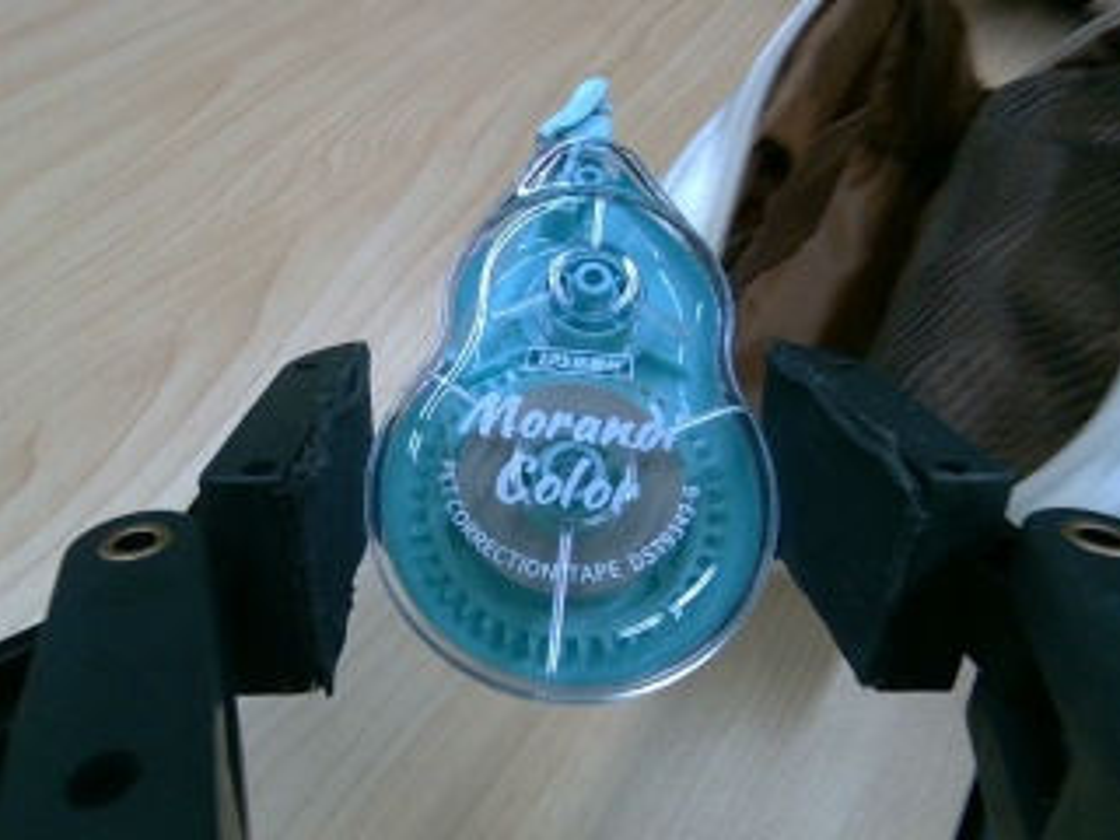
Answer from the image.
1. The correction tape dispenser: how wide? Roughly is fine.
I'd put it at 2 in.
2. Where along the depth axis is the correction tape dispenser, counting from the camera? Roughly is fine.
3 in from the camera.
